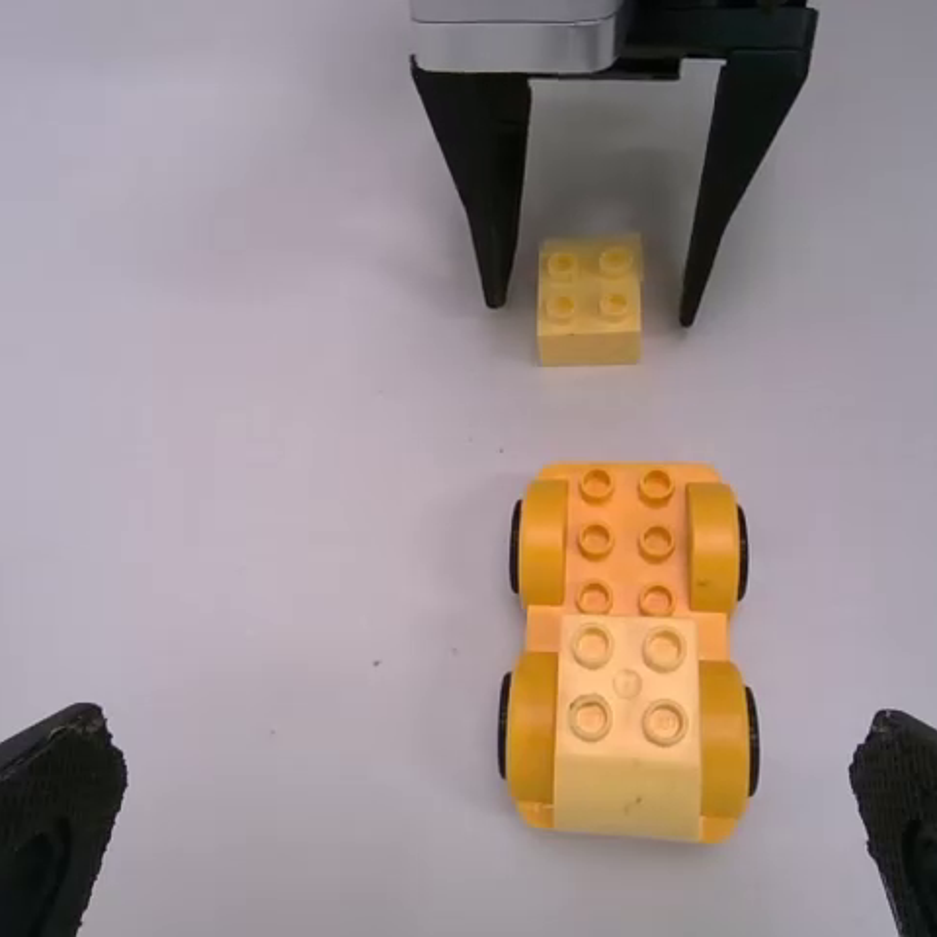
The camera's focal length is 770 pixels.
The width across the yellow plastic block at pixel 588,278 works out to 3.1 centimetres.
The yellow plastic block at pixel 588,278 is at a depth of 24.1 centimetres.
